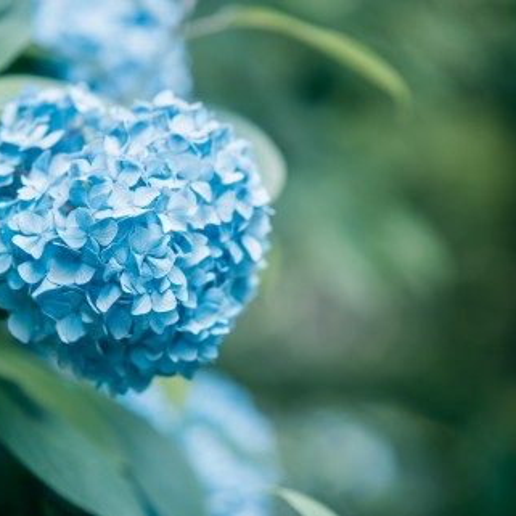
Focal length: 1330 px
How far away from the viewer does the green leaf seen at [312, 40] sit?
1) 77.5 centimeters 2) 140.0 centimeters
1
